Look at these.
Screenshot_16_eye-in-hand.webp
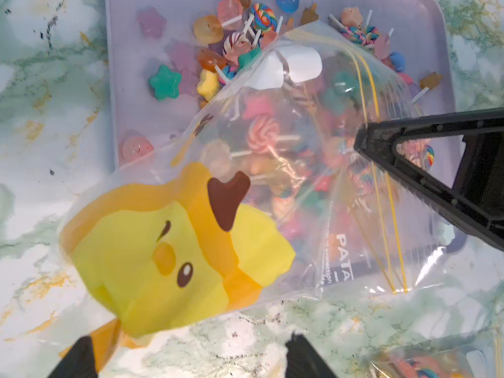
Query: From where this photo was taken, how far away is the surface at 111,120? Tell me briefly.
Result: 8.7 inches.
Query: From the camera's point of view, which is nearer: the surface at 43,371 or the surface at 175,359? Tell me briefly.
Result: Going with the surface at 43,371.
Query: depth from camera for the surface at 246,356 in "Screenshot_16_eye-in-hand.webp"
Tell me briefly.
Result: Maybe 11.1 inches.
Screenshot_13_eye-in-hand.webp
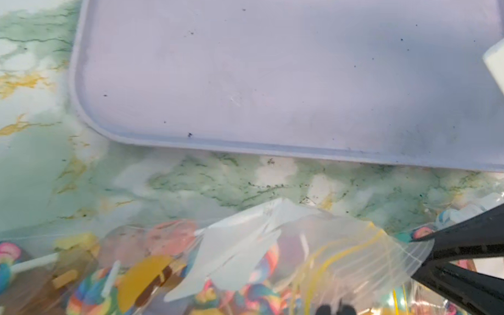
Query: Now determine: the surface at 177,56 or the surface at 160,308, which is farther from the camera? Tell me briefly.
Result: I'd go with the surface at 177,56.
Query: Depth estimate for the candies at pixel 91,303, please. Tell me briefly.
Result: 7.0 inches.
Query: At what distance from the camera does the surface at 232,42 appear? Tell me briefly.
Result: Maybe 10.2 inches.
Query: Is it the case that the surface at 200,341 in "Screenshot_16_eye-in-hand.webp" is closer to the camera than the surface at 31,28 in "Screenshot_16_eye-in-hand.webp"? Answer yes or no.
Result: No.
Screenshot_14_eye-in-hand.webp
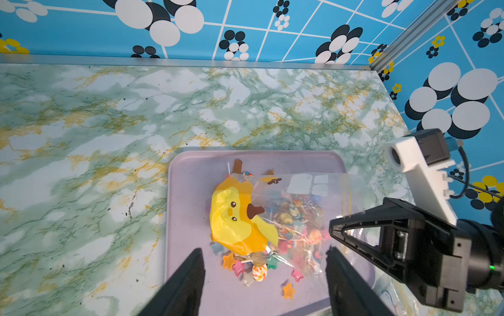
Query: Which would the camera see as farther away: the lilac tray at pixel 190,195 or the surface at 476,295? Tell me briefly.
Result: The more distant is the surface at 476,295.
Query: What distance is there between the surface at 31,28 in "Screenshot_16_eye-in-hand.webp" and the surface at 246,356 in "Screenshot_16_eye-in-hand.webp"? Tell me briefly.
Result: Just about 10.9 inches.
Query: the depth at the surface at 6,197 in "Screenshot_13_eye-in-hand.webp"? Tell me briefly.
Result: 8.5 inches.
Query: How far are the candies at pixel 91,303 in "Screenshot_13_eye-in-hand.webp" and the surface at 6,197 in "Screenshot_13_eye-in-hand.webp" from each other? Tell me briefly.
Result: Somewhere around 3.0 inches.
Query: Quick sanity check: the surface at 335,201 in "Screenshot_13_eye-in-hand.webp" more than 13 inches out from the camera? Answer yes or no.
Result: No.
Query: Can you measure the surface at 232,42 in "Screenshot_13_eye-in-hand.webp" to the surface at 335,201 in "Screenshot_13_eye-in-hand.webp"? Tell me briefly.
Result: Estimated: 5.0 inches.
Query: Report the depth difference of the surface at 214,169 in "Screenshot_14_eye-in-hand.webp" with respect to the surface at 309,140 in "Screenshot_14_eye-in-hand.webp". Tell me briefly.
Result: Approximately -4.0 inches.
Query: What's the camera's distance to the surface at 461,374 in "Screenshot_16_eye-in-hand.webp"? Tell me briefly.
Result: Maybe 15.3 inches.
